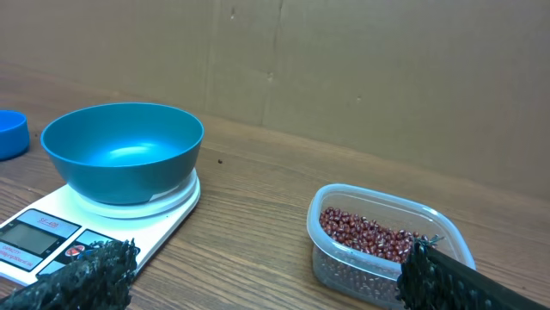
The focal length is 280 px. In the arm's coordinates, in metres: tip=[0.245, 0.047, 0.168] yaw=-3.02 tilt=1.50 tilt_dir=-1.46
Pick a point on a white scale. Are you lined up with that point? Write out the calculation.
White scale: at (54, 228)
Spot straight below the gripper: below the picture
Offset right in the picture ≈ -0.203 m
Offset up in the picture ≈ 0.145 m
Picture right, in the arm's axes = (cos(yaw), sin(yaw)) = (cos(-3.02), sin(-3.02)) = (-0.993, -0.121)
Picture up, in the arm's axes = (-sin(yaw), cos(yaw)) = (0.121, -0.993)
Move = offset right · picture right + offset up · picture up = -0.203 · (-0.993, -0.121) + 0.145 · (0.121, -0.993) = (0.219, -0.119) m
Goal = tip + move = (0.245, 0.047) + (0.219, -0.119) = (0.464, -0.072) m
Length of the move = √(0.219² + (-0.119)²) = 0.249 m
Lined up (within 0.02 m)? 0.249 ≥ 0.02, so no
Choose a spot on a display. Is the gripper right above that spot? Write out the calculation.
Display: at (23, 236)
Spot straight below the gripper: below the picture
Offset right in the picture ≈ -0.225 m
Offset up in the picture ≈ 0.132 m
Picture right, in the arm's axes = (cos(yaw), sin(yaw)) = (cos(-3.02), sin(-3.02)) = (-0.993, -0.121)
Picture up, in the arm's axes = (-sin(yaw), cos(yaw)) = (0.121, -0.993)
Move = offset right · picture right + offset up · picture up = -0.225 · (-0.993, -0.121) + 0.132 · (0.121, -0.993) = (0.239, -0.104) m
Goal = tip + move = (0.245, 0.047) + (0.239, -0.104) = (0.484, -0.057) m
Length of the move = √(0.239² + (-0.104)²) = 0.261 m
Lined up (within 0.02 m)? 0.261 ≥ 0.02, so no
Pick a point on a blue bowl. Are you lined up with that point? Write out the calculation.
Blue bowl: at (121, 146)
Spot straight below the gripper: below the picture
Offset right in the picture ≈ -0.194 m
Offset up in the picture ≈ 0.276 m
Picture right, in the arm's axes = (cos(yaw), sin(yaw)) = (cos(-3.02), sin(-3.02)) = (-0.993, -0.121)
Picture up, in the arm's axes = (-sin(yaw), cos(yaw)) = (0.121, -0.993)
Move = offset right · picture right + offset up · picture up = -0.194 · (-0.993, -0.121) + 0.276 · (0.121, -0.993) = (0.226, -0.251) m
Goal = tip + move = (0.245, 0.047) + (0.226, -0.251) = (0.471, -0.204) m
Length of the move = √(0.226² + (-0.251)²) = 0.338 m
Lined up (within 0.02 m)? 0.338 ≥ 0.02, so no
